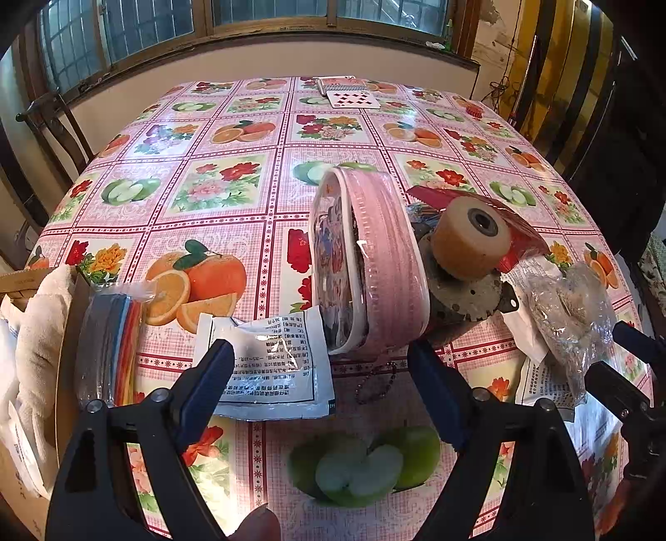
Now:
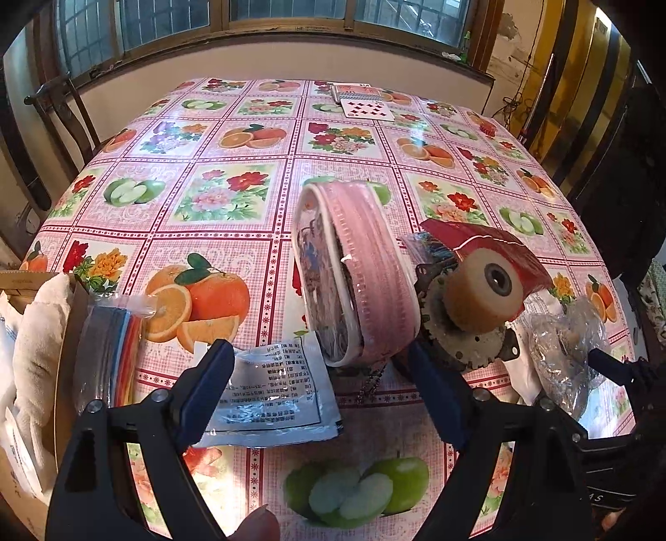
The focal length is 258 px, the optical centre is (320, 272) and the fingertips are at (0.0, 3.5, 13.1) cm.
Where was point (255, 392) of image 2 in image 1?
[252, 365]
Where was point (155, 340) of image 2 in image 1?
[156, 323]
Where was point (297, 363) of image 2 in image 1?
[296, 336]
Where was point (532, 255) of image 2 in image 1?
[525, 222]
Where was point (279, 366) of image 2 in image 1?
[278, 338]
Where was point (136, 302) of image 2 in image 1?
[136, 290]
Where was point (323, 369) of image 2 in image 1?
[323, 344]
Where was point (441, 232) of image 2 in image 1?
[429, 198]
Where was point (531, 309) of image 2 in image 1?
[528, 272]
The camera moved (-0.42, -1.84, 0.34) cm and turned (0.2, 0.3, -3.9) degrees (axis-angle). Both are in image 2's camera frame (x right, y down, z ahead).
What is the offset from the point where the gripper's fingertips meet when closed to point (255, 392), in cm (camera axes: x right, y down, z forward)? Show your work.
Same point in image 1: (252, 365)
Lens distortion: too large to triangulate
Depth ≈ 12.8 cm
Right of the camera ≈ -3.6 cm
Down from the camera ≈ 6.6 cm
Offset = (right, down, depth) − fingertips = (-3.6, 6.6, 12.8) − (0.0, 3.5, 13.1) = (-3.6, 3.1, -0.3) cm
Between the fingers? no
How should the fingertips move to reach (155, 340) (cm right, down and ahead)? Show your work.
Same point in image 1: (156, 323)
Lens distortion: too large to triangulate
Depth ≈ 14.8 cm
Right of the camera ≈ -11.4 cm
Down from the camera ≈ 4.7 cm
Offset = (right, down, depth) − fingertips = (-11.4, 4.7, 14.8) − (0.0, 3.5, 13.1) = (-11.4, 1.2, 1.7) cm
Between the fingers? no
